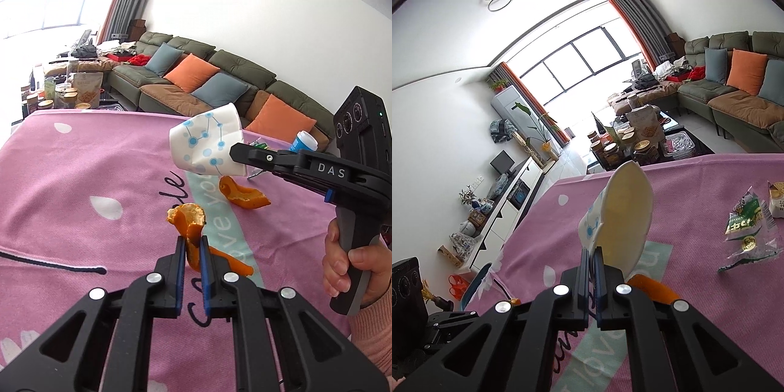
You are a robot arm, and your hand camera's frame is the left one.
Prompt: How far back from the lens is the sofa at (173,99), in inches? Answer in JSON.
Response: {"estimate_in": 47.5}

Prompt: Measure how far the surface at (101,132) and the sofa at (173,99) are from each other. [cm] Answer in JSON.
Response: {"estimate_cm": 117.9}

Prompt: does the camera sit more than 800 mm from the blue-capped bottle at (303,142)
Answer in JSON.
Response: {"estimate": false}

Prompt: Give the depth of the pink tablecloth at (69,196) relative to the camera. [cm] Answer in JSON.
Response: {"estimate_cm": 13.1}

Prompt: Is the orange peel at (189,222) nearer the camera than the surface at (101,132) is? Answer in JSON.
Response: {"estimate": true}

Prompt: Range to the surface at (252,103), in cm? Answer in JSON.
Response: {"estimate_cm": 131.8}

